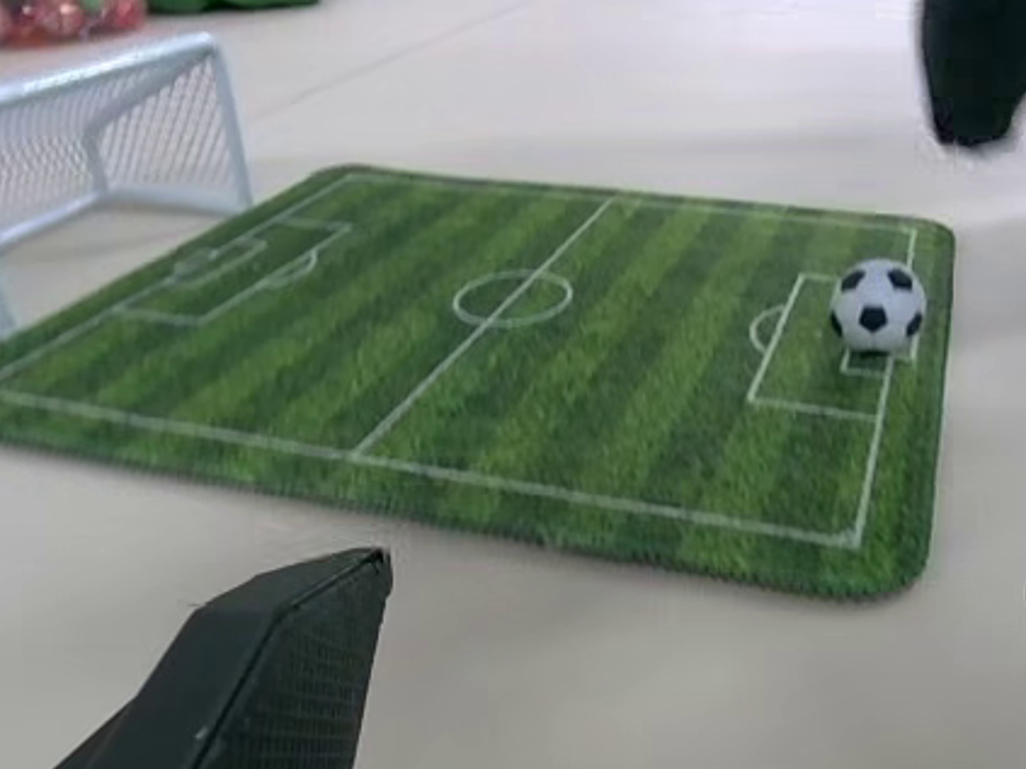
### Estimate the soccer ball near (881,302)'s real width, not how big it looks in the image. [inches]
roughly 0.9 inches

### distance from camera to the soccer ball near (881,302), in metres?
roughly 0.227 metres

